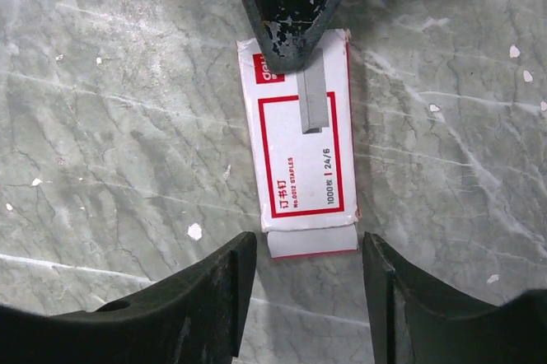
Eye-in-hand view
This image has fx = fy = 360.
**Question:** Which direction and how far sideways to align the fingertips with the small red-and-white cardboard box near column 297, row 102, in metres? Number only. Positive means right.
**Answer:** -0.003

